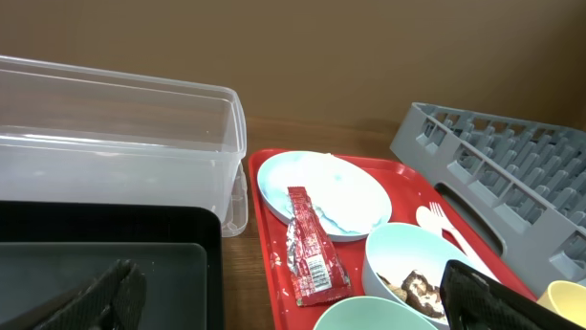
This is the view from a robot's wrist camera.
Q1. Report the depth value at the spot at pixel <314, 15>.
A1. 55.0 cm

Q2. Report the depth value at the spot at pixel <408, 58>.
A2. 63.3 cm

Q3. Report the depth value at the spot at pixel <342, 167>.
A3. 49.0 cm

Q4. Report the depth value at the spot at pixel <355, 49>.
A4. 59.9 cm

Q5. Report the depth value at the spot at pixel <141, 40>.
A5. 51.5 cm

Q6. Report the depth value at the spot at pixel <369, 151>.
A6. 60.1 cm

